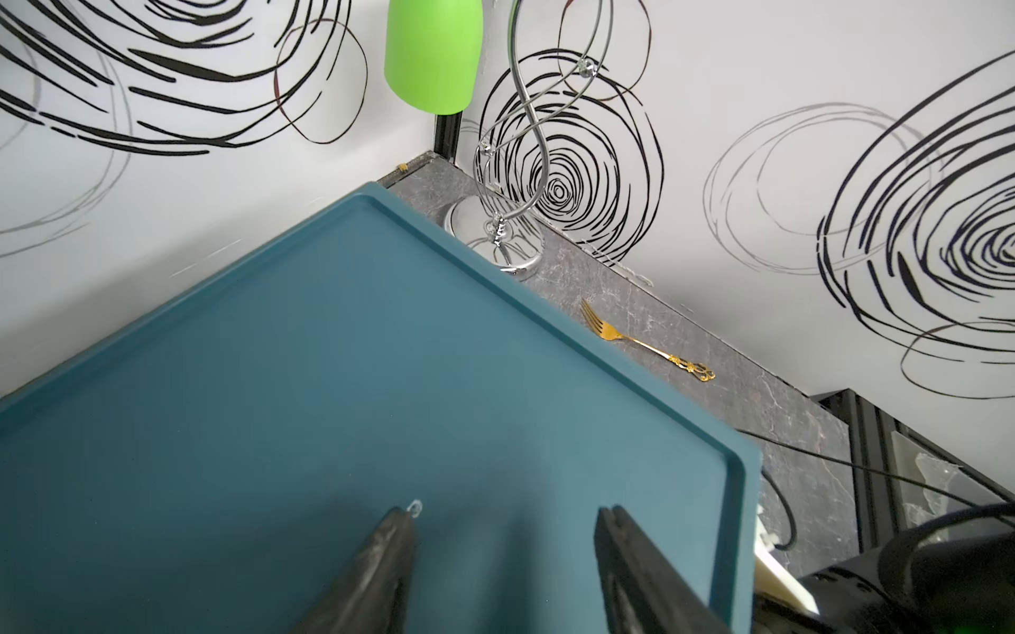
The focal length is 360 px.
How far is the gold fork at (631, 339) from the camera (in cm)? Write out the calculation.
Actual size ~ 18.2 cm
Opposite edges: (582, 313), (707, 381)
Size in the image = sqrt((707 - 582)**2 + (381 - 313)**2) = 142 px
Depth = focal length * actual size / size in the image = 360 * 18.2 / 142 = 46.1 cm
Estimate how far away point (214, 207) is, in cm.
36.1
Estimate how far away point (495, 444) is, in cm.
12.4
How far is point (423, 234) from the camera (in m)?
0.158
